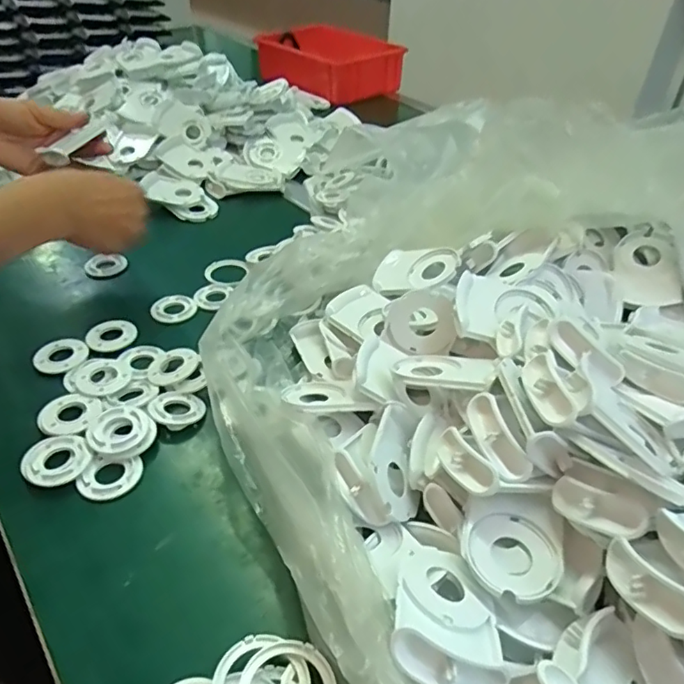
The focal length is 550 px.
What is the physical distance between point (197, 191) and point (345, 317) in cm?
35.3

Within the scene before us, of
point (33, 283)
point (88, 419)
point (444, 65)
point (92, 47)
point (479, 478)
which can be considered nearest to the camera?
point (479, 478)

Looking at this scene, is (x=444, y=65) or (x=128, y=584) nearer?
(x=128, y=584)

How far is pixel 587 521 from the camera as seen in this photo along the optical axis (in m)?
0.30

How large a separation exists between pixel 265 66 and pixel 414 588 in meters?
1.21

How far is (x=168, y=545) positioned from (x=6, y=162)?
0.49m

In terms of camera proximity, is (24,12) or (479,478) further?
(24,12)

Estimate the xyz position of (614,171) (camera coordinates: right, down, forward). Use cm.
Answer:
(23.8, -14.9, 47.6)

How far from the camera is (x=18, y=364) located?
514 mm

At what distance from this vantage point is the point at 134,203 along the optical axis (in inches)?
20.13

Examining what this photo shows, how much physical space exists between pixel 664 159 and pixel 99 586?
0.53 metres

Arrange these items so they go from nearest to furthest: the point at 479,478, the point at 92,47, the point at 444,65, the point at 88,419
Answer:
the point at 479,478, the point at 88,419, the point at 92,47, the point at 444,65

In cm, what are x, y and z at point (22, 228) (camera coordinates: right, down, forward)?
(-24.9, -8.9, 42.5)

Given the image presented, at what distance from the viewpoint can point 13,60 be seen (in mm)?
1007

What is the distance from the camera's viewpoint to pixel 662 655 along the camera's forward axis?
0.26m

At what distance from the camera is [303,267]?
53.4 centimetres

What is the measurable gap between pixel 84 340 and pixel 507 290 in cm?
38.2

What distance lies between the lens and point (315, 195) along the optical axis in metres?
0.72

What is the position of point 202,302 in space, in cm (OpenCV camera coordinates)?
(-14.7, -4.2, 57.7)

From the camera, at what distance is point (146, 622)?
325 millimetres

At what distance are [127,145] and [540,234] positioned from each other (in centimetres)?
61.4

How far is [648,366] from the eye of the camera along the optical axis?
364 millimetres
